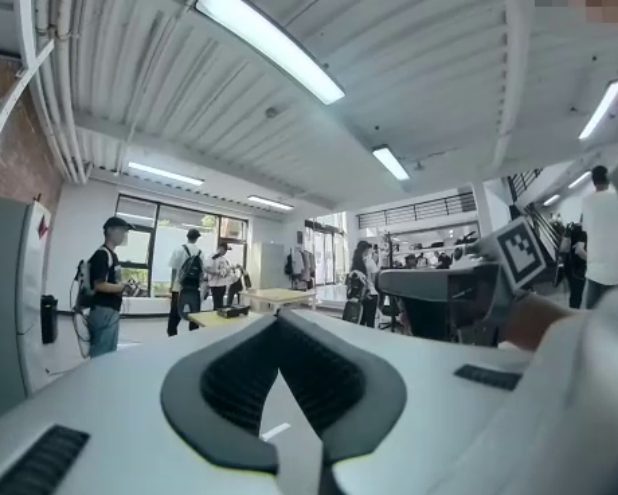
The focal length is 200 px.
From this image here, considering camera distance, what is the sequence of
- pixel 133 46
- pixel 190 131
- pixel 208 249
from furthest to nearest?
pixel 208 249 → pixel 190 131 → pixel 133 46

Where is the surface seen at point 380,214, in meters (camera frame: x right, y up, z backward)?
(2.164, 0.941, -5.996)

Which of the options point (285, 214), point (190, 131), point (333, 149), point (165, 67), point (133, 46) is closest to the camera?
point (133, 46)

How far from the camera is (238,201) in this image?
4834 mm

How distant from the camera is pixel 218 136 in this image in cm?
215.8

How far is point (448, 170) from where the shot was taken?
3.323m

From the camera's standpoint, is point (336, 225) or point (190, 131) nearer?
point (190, 131)

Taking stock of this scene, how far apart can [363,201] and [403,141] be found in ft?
7.810

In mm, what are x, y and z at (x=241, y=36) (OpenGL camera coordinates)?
(-326, 1143, -710)

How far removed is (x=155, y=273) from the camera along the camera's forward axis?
141.80 inches

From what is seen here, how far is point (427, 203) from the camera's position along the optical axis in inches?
224.92

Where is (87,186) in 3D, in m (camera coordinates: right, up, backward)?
(-4.015, 0.974, -2.286)

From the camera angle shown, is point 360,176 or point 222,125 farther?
point 360,176

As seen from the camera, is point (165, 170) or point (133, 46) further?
point (165, 170)

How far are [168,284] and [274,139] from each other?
3.787 m

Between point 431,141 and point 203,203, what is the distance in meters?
4.615

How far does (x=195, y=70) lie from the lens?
1.147 meters

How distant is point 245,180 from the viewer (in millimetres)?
3116

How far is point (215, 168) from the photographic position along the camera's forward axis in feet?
8.673

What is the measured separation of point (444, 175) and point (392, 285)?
447.1 cm

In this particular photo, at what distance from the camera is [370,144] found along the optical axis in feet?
8.255

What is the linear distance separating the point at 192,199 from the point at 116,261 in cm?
323.0

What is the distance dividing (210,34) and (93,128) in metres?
1.923
